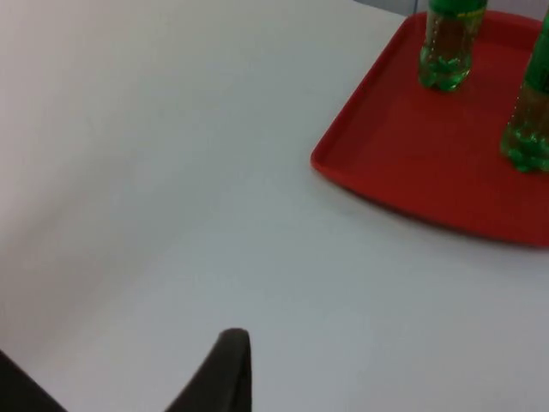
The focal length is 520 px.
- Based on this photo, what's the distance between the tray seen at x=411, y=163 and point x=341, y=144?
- 7.8 centimeters
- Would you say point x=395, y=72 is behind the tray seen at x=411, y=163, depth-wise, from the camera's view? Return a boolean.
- true
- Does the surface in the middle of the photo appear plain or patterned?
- Plain, with no pattern
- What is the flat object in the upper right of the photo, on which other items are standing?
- A red tray
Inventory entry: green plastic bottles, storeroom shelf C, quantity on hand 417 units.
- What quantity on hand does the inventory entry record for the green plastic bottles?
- The inventory entry records 417 units on hand.
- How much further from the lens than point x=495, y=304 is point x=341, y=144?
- 13.8 centimeters
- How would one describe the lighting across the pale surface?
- Soft and diffuse, with faint shading
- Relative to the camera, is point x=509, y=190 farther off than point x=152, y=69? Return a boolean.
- false
